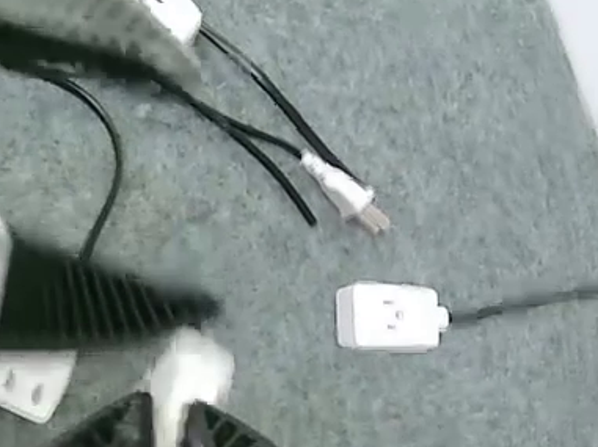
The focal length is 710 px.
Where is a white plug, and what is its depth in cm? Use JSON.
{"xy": [380, 316], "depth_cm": 33.9}
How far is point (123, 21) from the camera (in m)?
0.14
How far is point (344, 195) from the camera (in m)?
0.34
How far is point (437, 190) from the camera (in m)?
0.39
